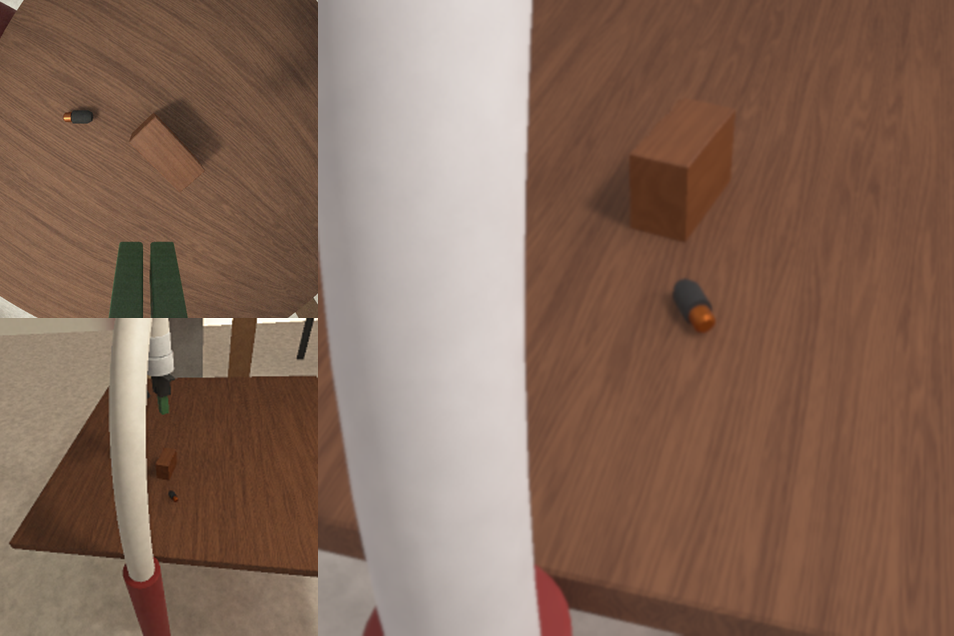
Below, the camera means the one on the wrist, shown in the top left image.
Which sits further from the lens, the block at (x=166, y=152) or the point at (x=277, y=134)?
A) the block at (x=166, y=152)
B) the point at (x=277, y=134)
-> B)
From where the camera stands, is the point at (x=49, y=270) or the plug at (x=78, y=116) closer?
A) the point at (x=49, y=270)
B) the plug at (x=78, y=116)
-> B)
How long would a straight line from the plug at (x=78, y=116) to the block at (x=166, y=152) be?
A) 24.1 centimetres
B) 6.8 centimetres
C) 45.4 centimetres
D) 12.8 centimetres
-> D)
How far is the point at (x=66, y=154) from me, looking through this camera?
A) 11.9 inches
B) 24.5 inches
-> A)
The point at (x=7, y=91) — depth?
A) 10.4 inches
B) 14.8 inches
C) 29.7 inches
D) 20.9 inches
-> A)
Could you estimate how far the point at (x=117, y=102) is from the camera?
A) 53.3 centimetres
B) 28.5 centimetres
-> B)
